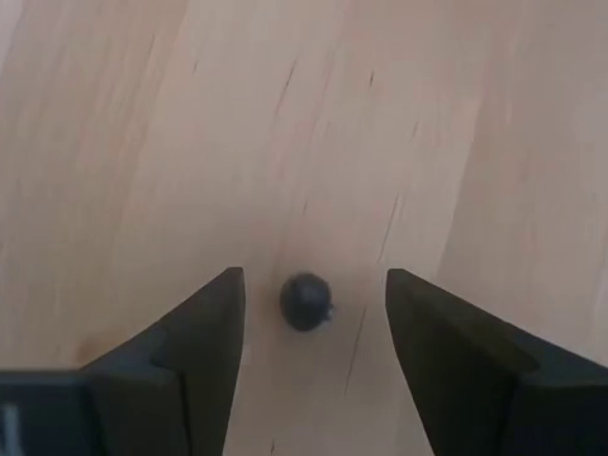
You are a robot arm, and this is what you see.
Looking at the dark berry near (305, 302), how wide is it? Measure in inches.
0.5 in wide.
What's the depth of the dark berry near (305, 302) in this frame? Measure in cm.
It's about 11.1 cm away.
